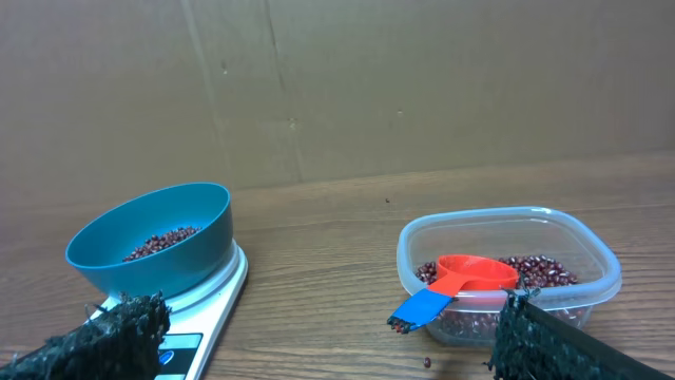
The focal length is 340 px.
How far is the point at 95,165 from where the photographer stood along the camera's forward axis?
0.704m

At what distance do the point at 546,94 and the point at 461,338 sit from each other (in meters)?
0.442

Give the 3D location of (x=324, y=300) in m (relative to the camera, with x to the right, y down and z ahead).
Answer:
(-0.011, 0.118, 0.361)

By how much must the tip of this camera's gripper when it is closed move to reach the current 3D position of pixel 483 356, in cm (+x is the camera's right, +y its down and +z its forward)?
(12.1, 10.1, 18.0)

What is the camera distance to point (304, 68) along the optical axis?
57.1 centimetres

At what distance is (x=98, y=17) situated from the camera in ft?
1.905

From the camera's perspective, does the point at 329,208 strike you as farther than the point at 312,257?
Yes

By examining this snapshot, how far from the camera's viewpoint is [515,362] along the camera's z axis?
87 mm

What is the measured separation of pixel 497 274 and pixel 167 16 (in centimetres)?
61.7

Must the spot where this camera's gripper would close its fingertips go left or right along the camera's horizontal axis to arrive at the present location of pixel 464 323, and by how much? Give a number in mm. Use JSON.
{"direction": "right", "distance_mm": 100}

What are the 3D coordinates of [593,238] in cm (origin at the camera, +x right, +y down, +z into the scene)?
(20.8, 4.0, 27.3)

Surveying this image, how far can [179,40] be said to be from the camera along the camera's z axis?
1.900 ft

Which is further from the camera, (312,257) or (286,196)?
(286,196)

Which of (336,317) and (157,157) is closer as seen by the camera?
(336,317)

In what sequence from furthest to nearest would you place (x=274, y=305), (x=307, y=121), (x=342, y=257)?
(x=307, y=121) → (x=342, y=257) → (x=274, y=305)

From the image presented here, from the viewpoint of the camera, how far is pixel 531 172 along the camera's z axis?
0.546 metres

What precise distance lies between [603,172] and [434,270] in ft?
1.219

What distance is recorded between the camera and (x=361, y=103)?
0.583 meters

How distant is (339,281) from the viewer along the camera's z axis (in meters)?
0.385

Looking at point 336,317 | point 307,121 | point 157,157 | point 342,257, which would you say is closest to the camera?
point 336,317

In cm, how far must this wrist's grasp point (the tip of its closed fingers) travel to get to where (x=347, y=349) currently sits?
23.3

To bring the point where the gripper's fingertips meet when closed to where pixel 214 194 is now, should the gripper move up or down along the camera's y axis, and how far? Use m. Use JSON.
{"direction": "up", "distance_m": 0.027}

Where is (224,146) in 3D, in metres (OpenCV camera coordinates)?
(-0.210, -0.080, 0.649)

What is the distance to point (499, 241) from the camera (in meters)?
0.335

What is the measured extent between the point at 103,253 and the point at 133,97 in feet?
1.201

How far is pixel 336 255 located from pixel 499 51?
39.8 centimetres

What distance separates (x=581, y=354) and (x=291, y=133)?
58.5 cm
